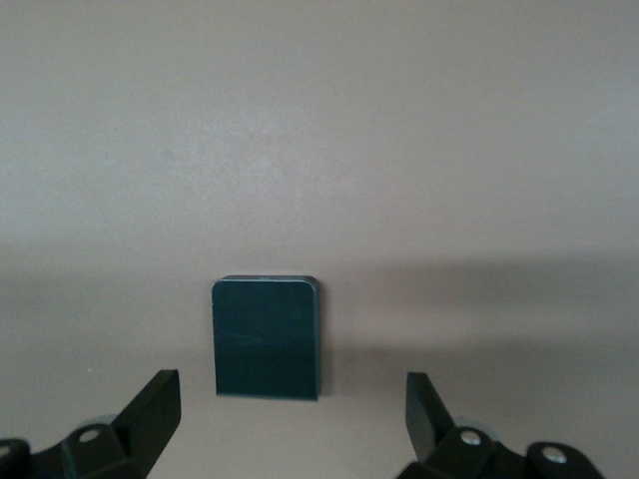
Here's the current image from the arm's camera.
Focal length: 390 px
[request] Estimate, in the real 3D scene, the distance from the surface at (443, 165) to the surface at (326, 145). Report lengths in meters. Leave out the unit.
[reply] 0.08
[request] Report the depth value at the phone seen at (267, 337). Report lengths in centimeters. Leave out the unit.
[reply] 26
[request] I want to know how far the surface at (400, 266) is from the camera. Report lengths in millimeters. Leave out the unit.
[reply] 258
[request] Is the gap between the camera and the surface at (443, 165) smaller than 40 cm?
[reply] Yep.
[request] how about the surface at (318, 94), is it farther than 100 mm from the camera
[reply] Yep.
